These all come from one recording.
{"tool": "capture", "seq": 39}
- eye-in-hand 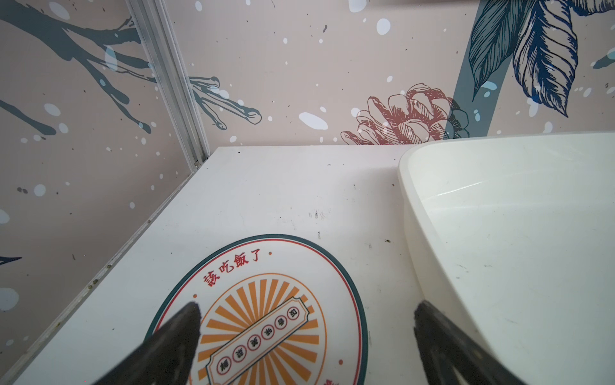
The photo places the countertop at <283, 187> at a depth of 361 millimeters.
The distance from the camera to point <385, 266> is 232 millimeters.
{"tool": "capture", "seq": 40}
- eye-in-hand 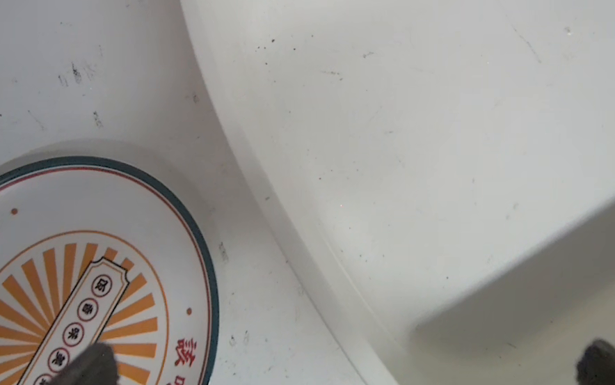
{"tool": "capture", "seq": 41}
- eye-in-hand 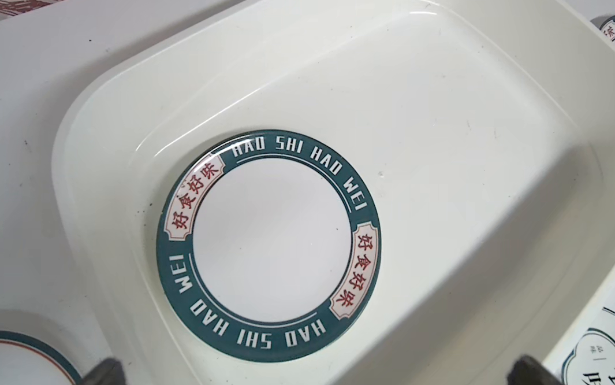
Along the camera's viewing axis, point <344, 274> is 324 millimeters out.
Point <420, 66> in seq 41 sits 426 millimeters from the camera.
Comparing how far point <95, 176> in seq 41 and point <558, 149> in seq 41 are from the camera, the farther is point <558, 149> in seq 41.
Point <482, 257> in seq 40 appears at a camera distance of 278 millimeters.
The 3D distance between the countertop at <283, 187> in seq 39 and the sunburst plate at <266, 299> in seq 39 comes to 185 millimeters.
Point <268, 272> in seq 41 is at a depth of 322 millimeters.
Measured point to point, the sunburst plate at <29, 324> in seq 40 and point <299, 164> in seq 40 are 167 millimeters apart.
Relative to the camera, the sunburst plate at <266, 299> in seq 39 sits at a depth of 206 millimeters.
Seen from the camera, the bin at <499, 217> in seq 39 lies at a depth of 275 millimeters.
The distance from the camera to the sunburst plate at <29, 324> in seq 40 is 288 millimeters.
